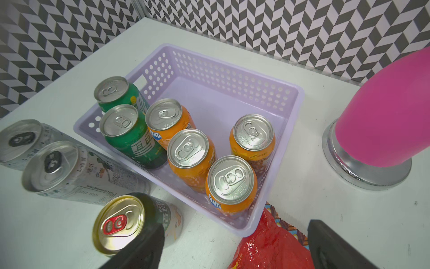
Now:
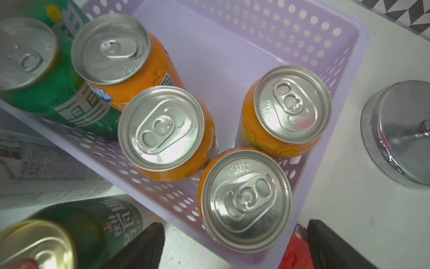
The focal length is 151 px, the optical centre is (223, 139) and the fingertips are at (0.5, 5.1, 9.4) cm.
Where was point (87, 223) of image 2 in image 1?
[147, 200]
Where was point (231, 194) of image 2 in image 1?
[222, 177]
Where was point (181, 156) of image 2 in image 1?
[197, 161]
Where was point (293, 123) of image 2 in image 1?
[254, 141]
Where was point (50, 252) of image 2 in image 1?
[132, 211]
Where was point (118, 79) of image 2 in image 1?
[166, 127]
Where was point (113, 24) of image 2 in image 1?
[164, 102]
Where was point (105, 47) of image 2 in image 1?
[160, 113]
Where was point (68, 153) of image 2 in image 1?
[132, 170]
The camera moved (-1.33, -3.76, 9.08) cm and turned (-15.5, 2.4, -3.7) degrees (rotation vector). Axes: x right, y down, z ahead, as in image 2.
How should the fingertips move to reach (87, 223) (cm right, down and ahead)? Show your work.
Match in image 1: (147, 200)
Lens distortion: small
Corrected for the turn = (147, 200) rotated by (15.5, -2.4, 3.7) degrees = (142, 152)
Shift in y = 152 - 223 = -71 px
Pixels from centre = 152 - 139 = 13 px
Depth = (focal length * move down - pixels from centre * move ahead) / shift = (151 * (-3.76) - 13 * 9.08) / (-71) = (-567.76 - 118.04) / (-71) = -685.8 / (-71) = 9.7 cm
Right of the camera ≈ -8.8 cm
Down from the camera ≈ 5.0 cm
From the fingertips = (right, down, depth) - fingertips = (-8.8, 5.0, 9.7) - (0.5, 5.1, 9.4) = (-9.3, -0.1, 0.3) cm
Would closing now pinch that exact spot? no
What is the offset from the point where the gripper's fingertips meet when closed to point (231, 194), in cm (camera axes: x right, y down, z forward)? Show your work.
Match in image 1: (222, 177)
Lens distortion: small
Corrected for the turn = (222, 177) rotated by (15.5, -2.4, 3.7) degrees = (215, 135)
Shift in y = 135 - 194 = -59 px
Pixels from centre = 135 - 139 = -4 px
Depth = (focal length * move down - pixels from centre * move ahead) / shift = (151 * (-3.76) - (-4) * 9.08) / (-59) = (-567.76 - (-36.32)) / (-59) = -531.44 / (-59) = 9.0 cm
Right of the camera ≈ 0.5 cm
Down from the camera ≈ 3.1 cm
From the fingertips = (right, down, depth) - fingertips = (0.5, 3.1, 9.0) - (0.5, 5.1, 9.4) = (0.0, -2.0, -0.4) cm
Would closing now pinch that exact spot? no
